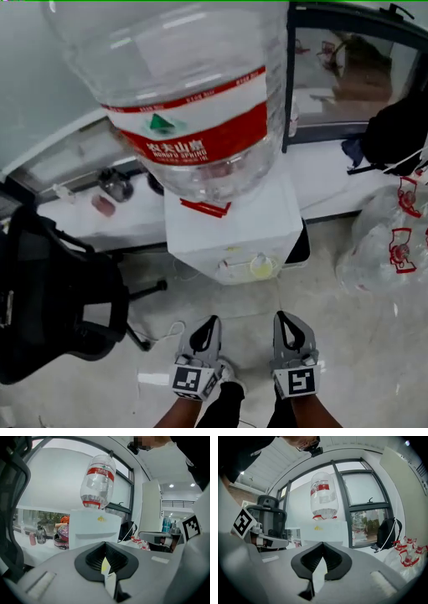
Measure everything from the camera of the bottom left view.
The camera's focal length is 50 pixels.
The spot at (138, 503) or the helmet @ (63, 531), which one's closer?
the helmet @ (63, 531)

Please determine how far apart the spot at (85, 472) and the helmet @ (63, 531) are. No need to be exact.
37 inches

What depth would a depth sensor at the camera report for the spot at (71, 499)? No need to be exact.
25 inches

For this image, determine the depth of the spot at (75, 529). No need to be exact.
7 inches

